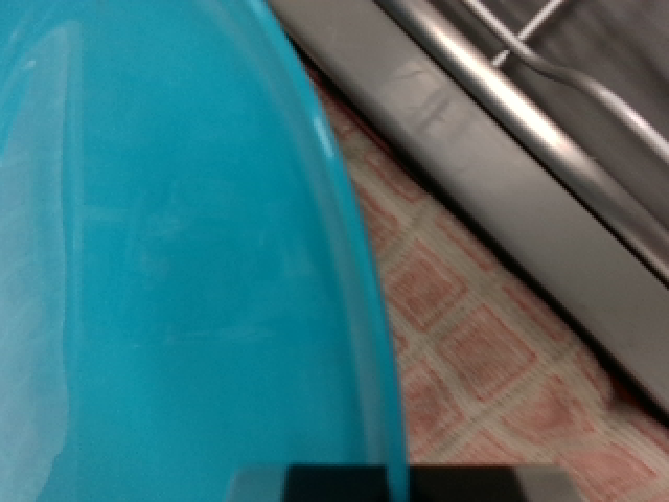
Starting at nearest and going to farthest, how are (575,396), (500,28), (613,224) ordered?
(613,224) < (575,396) < (500,28)

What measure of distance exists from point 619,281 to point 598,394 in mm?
33

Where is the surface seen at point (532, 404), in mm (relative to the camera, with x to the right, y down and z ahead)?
(42, 35, 145)

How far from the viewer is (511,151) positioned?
0.121 metres

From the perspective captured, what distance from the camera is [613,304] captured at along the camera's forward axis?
4.76 inches

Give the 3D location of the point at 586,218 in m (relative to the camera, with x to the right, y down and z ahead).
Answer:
(0.045, -0.006, 0.120)

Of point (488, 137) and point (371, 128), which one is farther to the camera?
point (371, 128)

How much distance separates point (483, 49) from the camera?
19.7 centimetres

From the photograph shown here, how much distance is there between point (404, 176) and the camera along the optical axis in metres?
0.145

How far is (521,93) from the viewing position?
122 millimetres

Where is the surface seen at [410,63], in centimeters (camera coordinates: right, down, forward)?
(1.3, -3.6, 12.4)

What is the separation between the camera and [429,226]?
0.469 feet

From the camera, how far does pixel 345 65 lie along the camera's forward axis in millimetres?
129

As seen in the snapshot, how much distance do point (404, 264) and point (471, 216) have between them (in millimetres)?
22

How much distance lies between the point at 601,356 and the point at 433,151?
5.8 centimetres

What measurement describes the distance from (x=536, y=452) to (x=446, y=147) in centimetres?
7.7

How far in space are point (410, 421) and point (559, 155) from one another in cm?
7.1

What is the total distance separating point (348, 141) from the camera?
0.479ft

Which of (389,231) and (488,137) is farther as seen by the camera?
(389,231)

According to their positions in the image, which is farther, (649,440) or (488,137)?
(649,440)

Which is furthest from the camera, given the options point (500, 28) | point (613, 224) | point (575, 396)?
point (500, 28)

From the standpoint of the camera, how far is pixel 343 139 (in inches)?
5.76
